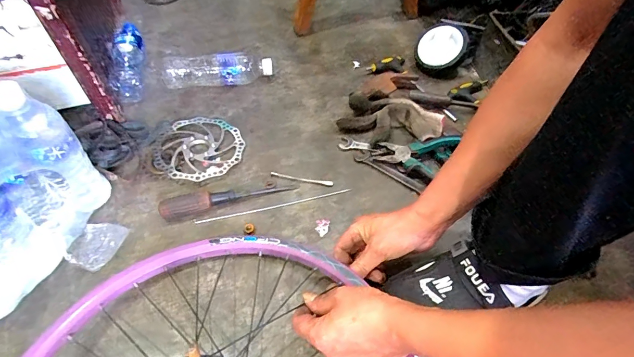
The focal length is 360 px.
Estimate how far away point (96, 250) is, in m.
0.514
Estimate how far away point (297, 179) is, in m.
0.608
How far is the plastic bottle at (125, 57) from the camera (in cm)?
76.3
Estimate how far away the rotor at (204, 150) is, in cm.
64.4
